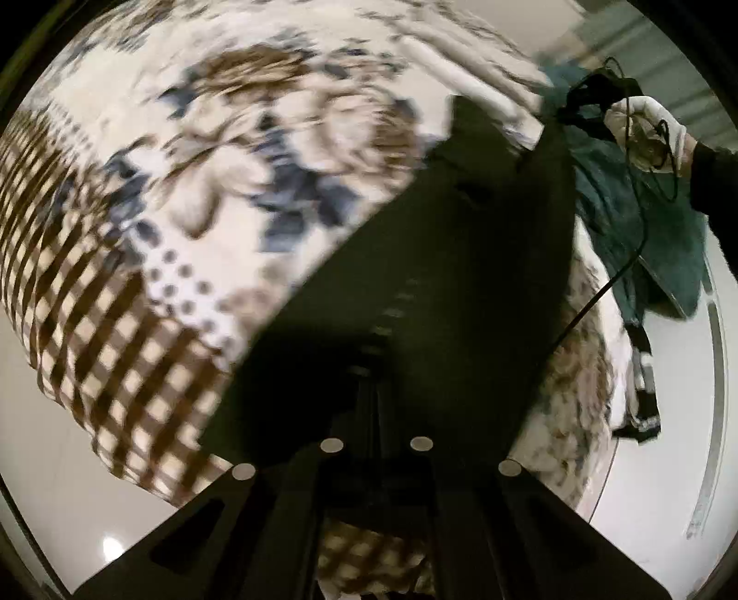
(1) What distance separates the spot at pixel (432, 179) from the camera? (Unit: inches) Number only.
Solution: 11
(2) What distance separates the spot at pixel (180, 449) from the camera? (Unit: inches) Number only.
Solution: 6
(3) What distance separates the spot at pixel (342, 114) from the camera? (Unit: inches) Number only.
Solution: 11
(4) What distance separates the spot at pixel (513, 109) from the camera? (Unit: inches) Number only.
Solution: 16
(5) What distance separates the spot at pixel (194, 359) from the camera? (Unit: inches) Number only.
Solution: 7
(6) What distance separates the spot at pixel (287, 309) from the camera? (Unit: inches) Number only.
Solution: 8
